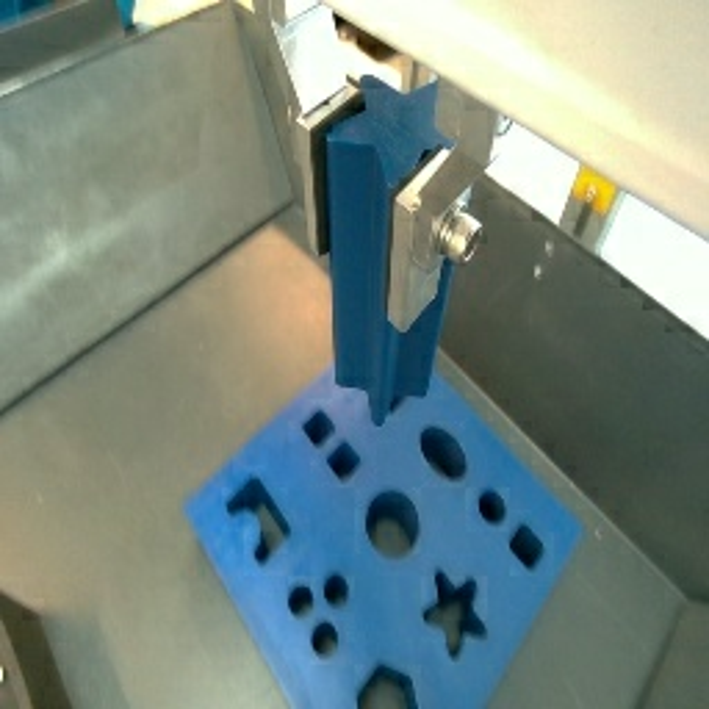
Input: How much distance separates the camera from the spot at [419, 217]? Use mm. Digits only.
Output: 109
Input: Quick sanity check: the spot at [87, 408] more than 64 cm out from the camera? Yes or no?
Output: No
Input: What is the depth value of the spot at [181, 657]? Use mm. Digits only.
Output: 344
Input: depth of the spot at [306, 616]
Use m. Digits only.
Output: 0.331
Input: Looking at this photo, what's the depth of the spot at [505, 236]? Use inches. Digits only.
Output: 15.5
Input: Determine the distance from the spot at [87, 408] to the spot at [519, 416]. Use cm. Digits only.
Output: 44.6
